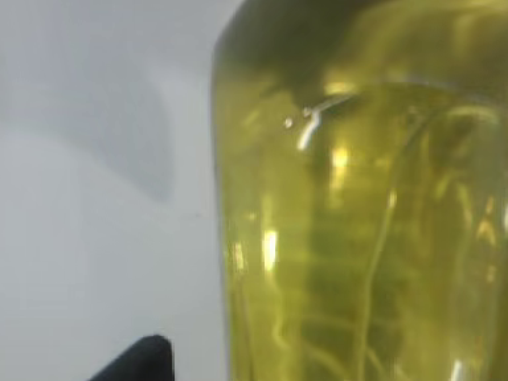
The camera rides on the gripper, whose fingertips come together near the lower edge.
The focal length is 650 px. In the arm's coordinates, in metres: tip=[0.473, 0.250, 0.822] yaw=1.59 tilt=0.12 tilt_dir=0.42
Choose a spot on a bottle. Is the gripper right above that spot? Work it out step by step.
Bottle: at (394, 103)
Spot straight below the gripper: (345, 233)
Error right in the image ≈ 0.011 m
Error up in the image ≈ 0.037 m
Image right, in the arm's axes = (cos(yaw), sin(yaw)) = (cos(1.59), sin(1.59)) = (-0.019, 1.000)
Image up, in the arm's axes = (-sin(yaw), cos(yaw)) = (-1.000, -0.019)
Move = error right × image right + error up × image up = 0.011 × (-0.019, 1.000) + 0.037 × (-1.000, -0.019) = (-0.037, 0.010) m
New position = tip + move = (0.473, 0.250) + (-0.037, 0.010) = (0.436, 0.260) m
Distance to move = √((-0.037)² + 0.010²) = 0.038 m
Lined up (within 0.02 m)? 0.038 ≥ 0.02, so no
